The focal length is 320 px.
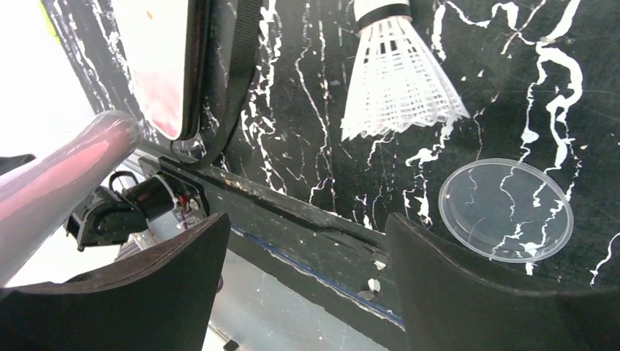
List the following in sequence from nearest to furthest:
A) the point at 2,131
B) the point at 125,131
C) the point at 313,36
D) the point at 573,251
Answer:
1. the point at 573,251
2. the point at 313,36
3. the point at 125,131
4. the point at 2,131

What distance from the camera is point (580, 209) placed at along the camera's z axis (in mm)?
156

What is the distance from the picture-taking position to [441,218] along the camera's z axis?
0.212 meters

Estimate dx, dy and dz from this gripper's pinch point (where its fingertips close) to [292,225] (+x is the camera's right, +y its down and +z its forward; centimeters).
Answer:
(-1.8, 3.2, 19.9)

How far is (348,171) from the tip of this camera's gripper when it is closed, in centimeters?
10.7

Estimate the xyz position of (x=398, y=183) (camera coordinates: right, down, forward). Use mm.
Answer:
(62, 4, 222)

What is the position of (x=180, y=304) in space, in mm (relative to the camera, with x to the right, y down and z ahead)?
(-39, 38, 95)

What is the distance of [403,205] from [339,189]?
58 mm

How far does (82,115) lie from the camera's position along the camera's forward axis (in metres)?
0.662

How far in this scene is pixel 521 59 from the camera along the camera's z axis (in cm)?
14.3

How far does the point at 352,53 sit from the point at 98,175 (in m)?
0.308

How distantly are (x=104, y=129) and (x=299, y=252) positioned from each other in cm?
27.6

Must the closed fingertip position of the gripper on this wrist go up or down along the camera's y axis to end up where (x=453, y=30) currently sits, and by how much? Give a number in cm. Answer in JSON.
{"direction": "up", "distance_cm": 9.4}

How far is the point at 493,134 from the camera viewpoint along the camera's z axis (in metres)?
0.166

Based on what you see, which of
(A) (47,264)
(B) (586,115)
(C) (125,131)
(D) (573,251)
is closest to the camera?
(B) (586,115)

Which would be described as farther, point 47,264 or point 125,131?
point 47,264

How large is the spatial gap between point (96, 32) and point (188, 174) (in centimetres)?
23.3

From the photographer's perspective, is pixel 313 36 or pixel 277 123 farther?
pixel 277 123

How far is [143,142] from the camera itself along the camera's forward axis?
52.5 cm

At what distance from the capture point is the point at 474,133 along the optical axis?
0.172 meters

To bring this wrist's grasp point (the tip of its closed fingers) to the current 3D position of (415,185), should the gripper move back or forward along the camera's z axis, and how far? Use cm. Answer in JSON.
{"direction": "forward", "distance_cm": 6.4}

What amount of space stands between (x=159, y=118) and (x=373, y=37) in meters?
0.317

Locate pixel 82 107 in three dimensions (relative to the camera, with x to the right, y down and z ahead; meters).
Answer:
(-0.478, -0.149, 0.655)

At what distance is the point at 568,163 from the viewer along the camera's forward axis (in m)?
0.150

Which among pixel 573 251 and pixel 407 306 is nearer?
pixel 407 306

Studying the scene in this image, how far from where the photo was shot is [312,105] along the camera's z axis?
0.240 metres

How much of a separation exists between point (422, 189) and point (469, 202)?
0.030m
